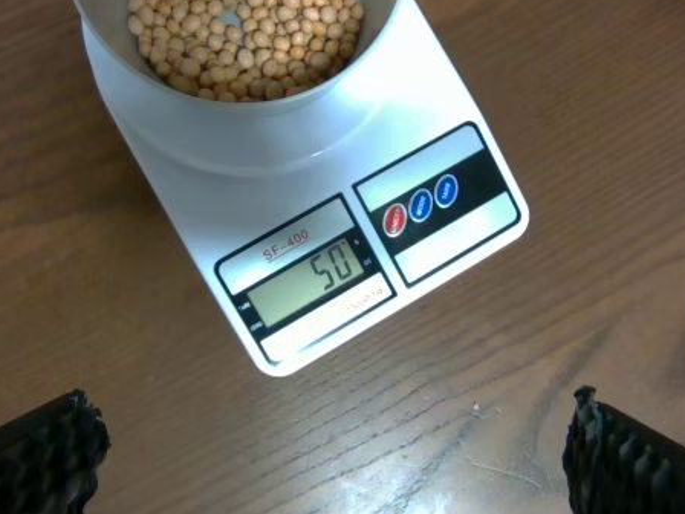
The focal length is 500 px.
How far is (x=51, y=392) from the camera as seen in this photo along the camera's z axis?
232mm

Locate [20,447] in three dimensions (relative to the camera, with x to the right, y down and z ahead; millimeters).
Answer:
(-49, 29, 75)

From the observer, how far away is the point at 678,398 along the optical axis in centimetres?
26.1

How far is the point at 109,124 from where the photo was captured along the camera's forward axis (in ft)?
0.799

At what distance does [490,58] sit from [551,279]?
12.1 centimetres

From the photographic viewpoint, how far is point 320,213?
9.00 inches

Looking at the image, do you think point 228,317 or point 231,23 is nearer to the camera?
point 231,23

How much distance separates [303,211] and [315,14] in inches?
3.28

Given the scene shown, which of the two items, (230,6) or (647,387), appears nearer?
(230,6)

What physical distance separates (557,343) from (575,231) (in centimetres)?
5.9

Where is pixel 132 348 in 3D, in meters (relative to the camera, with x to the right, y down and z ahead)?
(-0.101, 0.044, 0.237)

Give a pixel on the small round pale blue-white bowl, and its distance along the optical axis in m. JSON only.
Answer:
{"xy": [230, 124], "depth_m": 0.194}

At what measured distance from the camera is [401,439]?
24.6 cm

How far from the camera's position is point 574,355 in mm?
257

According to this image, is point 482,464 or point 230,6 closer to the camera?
point 230,6

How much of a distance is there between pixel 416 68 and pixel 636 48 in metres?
0.135

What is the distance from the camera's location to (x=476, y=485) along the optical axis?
9.75 inches

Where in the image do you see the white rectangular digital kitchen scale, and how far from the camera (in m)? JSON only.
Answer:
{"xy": [306, 270], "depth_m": 0.229}

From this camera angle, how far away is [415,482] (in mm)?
245
